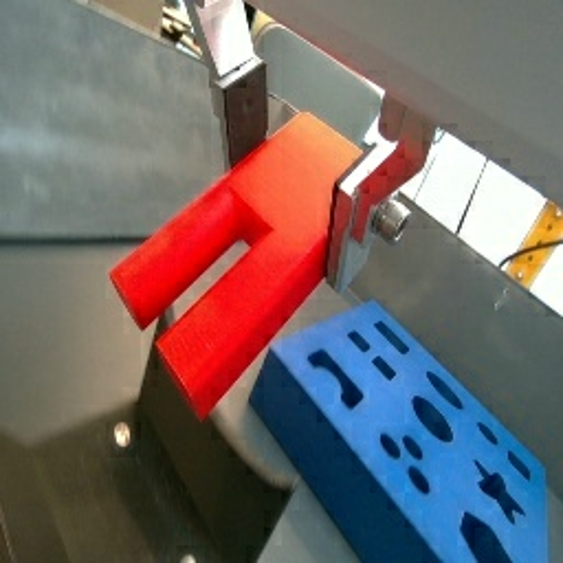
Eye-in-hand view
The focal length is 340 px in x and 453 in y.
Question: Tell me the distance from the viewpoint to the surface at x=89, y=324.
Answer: 28.3 cm

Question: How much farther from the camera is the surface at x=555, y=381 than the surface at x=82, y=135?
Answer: 8.8 cm

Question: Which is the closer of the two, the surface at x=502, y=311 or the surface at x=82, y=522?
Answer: the surface at x=82, y=522

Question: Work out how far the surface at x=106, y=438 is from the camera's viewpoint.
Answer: 21.8 cm

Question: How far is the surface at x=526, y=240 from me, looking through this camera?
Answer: 51.6 cm

